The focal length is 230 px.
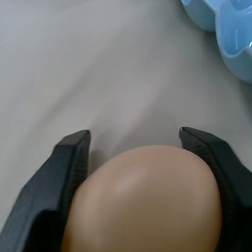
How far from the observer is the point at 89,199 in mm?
63

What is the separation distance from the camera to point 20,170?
101mm

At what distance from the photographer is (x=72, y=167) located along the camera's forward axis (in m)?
0.069

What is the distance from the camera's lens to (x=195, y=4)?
123mm

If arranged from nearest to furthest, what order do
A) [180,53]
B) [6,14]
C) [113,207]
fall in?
[113,207], [180,53], [6,14]

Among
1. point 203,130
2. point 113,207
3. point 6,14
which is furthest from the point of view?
point 6,14

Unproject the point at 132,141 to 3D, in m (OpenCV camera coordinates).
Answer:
(0.003, 0.007, 0.106)

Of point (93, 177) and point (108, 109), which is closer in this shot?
point (93, 177)

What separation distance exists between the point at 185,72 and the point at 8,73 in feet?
0.342

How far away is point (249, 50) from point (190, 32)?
0.067m

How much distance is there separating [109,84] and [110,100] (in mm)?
12

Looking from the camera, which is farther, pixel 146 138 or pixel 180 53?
pixel 180 53

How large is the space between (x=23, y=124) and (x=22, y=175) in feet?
0.093

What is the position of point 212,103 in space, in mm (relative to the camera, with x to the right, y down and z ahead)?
(43, -11, 115)

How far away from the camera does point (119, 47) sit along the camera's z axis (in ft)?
0.479

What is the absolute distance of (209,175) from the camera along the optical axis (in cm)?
6.8

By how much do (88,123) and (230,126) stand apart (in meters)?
0.067

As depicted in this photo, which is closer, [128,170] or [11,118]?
[128,170]

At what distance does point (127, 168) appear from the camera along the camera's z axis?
0.067 metres

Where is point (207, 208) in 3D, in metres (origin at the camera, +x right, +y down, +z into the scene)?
(0.022, 0.022, 0.061)

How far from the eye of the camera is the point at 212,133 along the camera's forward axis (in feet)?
0.342

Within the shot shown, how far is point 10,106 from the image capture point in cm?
12.2

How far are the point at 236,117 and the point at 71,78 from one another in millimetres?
91
